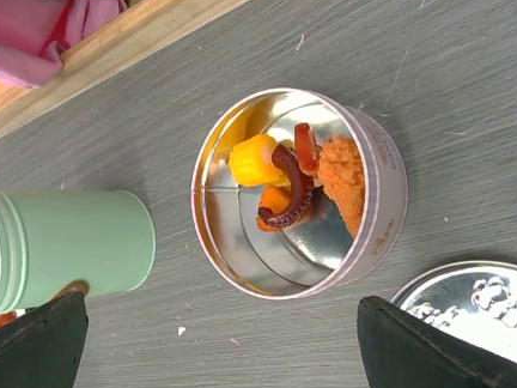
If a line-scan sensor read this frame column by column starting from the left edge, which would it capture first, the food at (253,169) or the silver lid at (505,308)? the food
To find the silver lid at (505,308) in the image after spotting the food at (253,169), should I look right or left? right
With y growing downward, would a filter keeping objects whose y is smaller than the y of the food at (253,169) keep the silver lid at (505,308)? no
